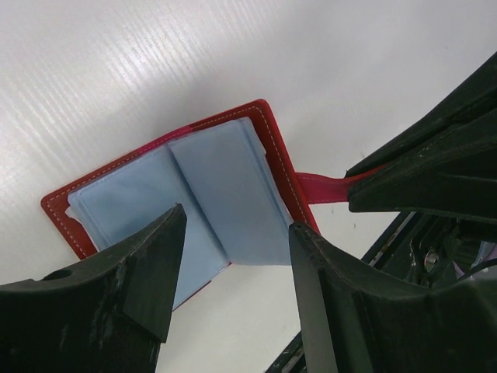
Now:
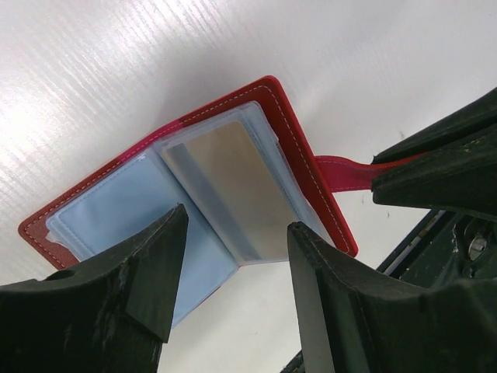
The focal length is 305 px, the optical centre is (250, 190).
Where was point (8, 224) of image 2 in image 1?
[32, 197]
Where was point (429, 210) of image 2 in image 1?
[388, 229]
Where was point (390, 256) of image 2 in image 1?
hidden
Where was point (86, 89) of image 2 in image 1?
[116, 92]
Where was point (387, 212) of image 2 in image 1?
[354, 223]
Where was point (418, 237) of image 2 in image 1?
[381, 252]
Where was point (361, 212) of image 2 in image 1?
[331, 222]
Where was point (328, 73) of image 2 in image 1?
[307, 103]
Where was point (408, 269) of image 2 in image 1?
hidden
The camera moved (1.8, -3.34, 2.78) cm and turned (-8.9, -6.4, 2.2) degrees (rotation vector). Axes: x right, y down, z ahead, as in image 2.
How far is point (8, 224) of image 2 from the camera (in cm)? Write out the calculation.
In image 1: (32, 197)
Lens distortion: small
Without the rotation = (32, 197) rotated by (8.9, 6.4, -2.2) degrees = (78, 158)
Parallax in x = 78 - 8 = 70 px
Pixels from centre = 78 - 250 = -172 px
Depth = (focal length * move right - pixels from centre * move ahead) / parallax = (305 * 1.8 - (-172) * 2.78) / 70 = (549 - (-478.16)) / 70 = 1027.16 / 70 = 14.7 cm
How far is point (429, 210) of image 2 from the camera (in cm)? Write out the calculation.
In image 1: (388, 229)
Lens distortion: small
Without the rotation = (388, 229) rotated by (8.9, 6.4, -2.2) degrees = (431, 176)
Parallax in y = 176 - 210 = -34 px
Pixels from centre = 176 - 190 = -14 px
Depth = (focal length * move down - pixels from centre * move ahead) / parallax = (305 * (-3.34) - (-14) * 2.78) / (-34) = (-1018.7 - (-38.92)) / (-34) = -979.78 / (-34) = 28.8 cm
